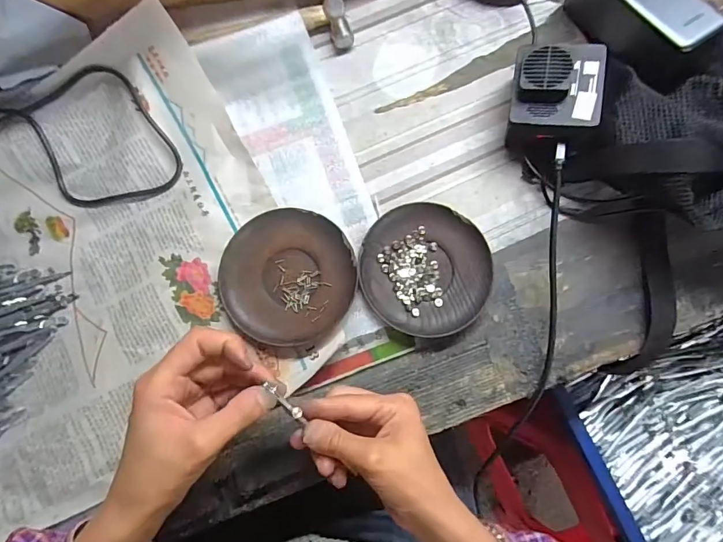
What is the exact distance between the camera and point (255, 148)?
0.411 m

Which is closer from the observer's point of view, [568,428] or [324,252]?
[324,252]

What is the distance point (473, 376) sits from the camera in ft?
1.261

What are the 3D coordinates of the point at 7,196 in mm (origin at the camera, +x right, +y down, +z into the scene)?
(-319, -67, 393)

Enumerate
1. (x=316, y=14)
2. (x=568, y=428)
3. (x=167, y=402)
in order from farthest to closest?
(x=568, y=428) → (x=316, y=14) → (x=167, y=402)

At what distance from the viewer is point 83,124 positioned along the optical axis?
39.9 cm

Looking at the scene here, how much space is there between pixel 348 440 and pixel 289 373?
105 mm

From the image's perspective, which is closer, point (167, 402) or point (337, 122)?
point (167, 402)

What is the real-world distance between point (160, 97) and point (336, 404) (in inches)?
12.38

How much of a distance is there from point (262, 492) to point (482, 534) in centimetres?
18.1

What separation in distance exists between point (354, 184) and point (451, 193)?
0.300 feet

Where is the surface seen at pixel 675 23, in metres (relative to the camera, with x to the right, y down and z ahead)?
(0.267, -0.211, 0.371)

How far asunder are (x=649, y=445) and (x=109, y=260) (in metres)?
0.599

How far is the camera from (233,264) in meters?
0.382

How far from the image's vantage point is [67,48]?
0.415 meters

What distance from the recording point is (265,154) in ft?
1.350

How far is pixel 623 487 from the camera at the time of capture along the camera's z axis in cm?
48.9

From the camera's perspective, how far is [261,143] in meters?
0.412

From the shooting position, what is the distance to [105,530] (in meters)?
0.255

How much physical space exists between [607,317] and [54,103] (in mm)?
536

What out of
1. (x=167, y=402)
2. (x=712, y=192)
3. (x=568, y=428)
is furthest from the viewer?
(x=568, y=428)

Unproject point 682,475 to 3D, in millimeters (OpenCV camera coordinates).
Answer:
(358, 229, 487)

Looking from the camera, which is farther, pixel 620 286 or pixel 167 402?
pixel 620 286
